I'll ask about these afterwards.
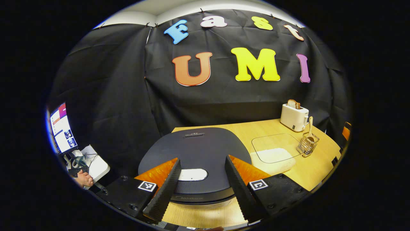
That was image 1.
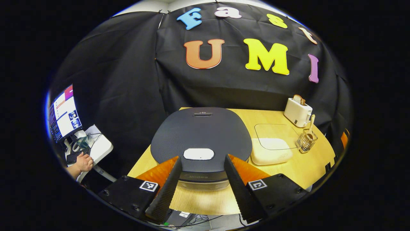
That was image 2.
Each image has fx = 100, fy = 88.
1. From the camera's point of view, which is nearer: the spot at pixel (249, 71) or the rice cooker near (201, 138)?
The rice cooker near (201, 138)
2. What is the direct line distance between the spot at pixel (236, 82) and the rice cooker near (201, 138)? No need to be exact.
~59 cm
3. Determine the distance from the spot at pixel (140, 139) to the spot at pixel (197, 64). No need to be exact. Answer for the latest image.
~87 cm
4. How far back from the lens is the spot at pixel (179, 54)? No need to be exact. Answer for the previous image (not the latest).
~64 cm
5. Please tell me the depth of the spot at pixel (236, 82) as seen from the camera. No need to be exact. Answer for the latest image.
~63 cm
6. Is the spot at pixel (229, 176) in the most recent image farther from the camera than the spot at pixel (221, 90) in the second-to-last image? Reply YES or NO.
NO
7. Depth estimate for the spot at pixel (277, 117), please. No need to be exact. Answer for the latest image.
~59 cm
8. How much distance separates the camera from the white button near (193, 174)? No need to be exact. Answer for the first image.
~13 cm
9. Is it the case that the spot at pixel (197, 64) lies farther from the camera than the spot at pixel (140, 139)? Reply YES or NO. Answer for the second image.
NO
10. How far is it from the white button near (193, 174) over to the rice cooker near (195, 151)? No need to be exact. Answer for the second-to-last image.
~7 cm
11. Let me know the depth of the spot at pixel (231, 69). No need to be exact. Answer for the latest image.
~60 cm
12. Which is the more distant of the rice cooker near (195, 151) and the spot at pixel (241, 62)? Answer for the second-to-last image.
The spot at pixel (241, 62)
